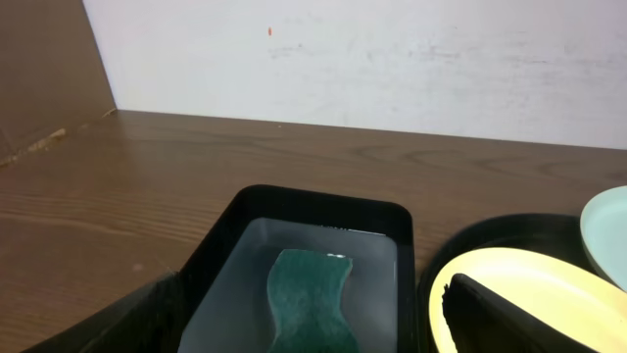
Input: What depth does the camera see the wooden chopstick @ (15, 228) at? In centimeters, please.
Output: I don't see a wooden chopstick.
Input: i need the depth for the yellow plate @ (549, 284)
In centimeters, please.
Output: 29.0 cm
